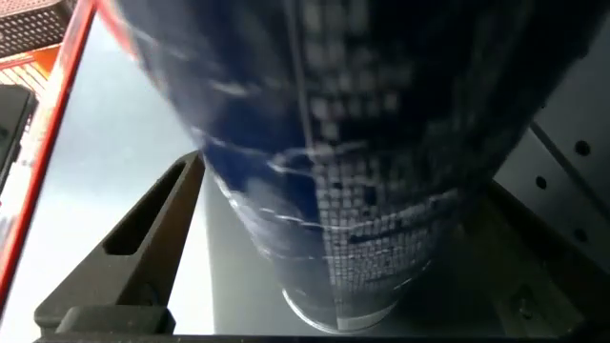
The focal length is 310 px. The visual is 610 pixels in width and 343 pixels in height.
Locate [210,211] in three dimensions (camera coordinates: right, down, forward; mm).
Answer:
(-64, 28, 215)

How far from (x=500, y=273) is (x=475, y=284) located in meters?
0.096

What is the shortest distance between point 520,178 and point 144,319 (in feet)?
0.510

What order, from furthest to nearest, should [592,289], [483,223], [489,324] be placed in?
[489,324], [483,223], [592,289]

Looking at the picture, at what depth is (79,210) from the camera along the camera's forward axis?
227 millimetres

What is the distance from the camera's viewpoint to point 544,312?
0.072 meters

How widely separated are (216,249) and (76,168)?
14.4 cm

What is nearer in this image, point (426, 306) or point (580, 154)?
point (580, 154)

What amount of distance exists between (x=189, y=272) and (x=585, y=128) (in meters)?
0.203

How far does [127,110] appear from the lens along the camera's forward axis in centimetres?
28.0

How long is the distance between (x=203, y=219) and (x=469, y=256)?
166 mm

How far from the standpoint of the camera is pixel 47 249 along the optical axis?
21.3 cm

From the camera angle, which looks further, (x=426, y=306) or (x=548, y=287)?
(x=426, y=306)

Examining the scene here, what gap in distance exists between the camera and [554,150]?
12.1 centimetres

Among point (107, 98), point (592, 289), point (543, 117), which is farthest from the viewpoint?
point (107, 98)

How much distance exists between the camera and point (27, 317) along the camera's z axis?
0.618 feet

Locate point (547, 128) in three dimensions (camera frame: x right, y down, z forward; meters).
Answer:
(0.095, -0.016, 0.122)

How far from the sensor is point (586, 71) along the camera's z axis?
0.103 metres

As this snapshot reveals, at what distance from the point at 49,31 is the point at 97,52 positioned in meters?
0.338

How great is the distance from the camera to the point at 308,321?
0.168 metres

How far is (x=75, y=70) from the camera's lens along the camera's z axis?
31.6cm

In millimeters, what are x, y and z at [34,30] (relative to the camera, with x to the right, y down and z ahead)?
(-466, -243, 543)

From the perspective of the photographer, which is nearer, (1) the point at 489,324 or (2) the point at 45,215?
(1) the point at 489,324
